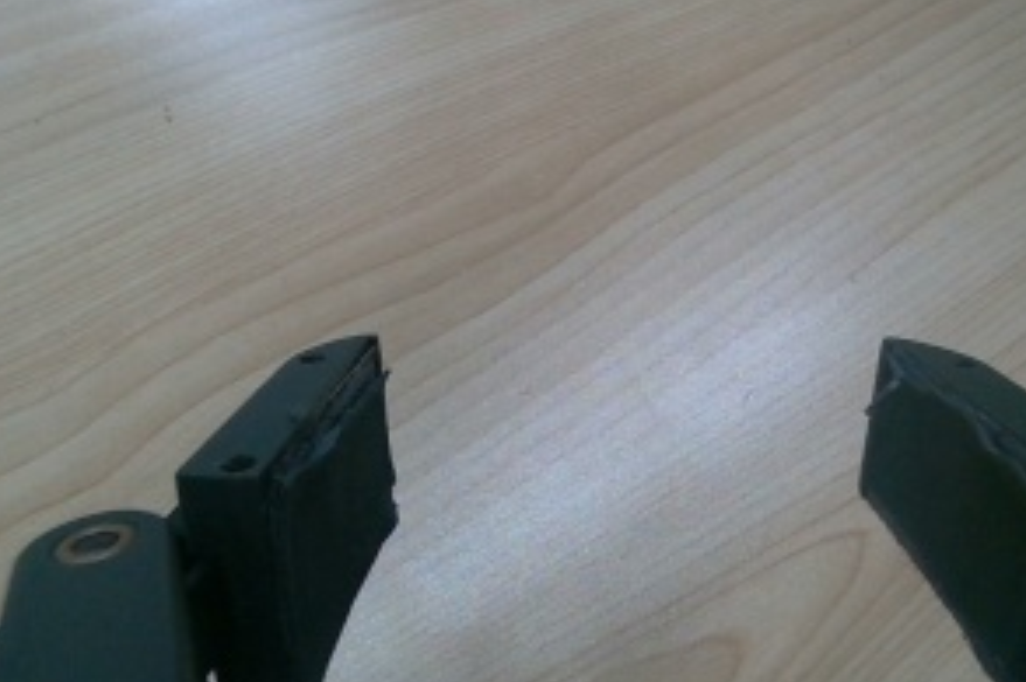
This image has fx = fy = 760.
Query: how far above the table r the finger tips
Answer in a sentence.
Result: The drop is 7.1 cm.
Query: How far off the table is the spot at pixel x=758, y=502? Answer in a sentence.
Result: It's 0.0 cm up.
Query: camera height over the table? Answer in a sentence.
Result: The camera is at 16.5 cm.
